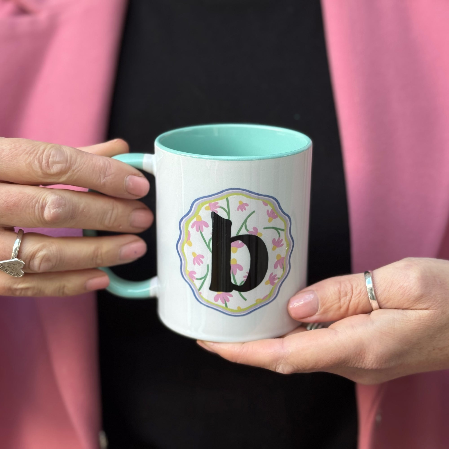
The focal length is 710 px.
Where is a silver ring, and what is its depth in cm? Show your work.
Pixel: (370, 290)
Opposite edges: (366, 271), (375, 309)
Apparent span = sqrt((375 - 366)^2 + (309 - 271)^2) = 39 px
True span: about 2.0 cm
Distance = focal length * true span / apparent span = 710 * 2.0 / 39 = 36.4 cm
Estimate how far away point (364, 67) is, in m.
0.44
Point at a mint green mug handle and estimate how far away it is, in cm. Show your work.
Pixel: (114, 279)
Opposite edges: (128, 296), (135, 152)
Apparent span = sqrt((135 - 128)^2 + (296 - 152)^2) = 144 px
True span: about 8.0 cm
Distance = focal length * true span / apparent span = 710 * 8.0 / 144 = 39.4 cm
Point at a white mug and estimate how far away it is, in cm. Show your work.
Pixel: (213, 225)
Opposite edges: (215, 340), (238, 124)
Apparent span = sqrt((238 - 215)^2 + (340 - 124)^2) = 217 px
True span: about 10.9 cm
Distance = focal length * true span / apparent span = 710 * 10.9 / 217 = 35.7 cm
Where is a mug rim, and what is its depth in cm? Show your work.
Pixel: (234, 158)
Opposite edges: (154, 140), (310, 141)
Apparent span = sqrt((310 - 154)^2 + (141 - 140)^2) = 156 px
True span: about 7.9 cm
Distance = focal length * true span / apparent span = 710 * 7.9 / 156 = 36.0 cm
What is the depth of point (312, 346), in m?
0.36
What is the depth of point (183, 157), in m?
0.34
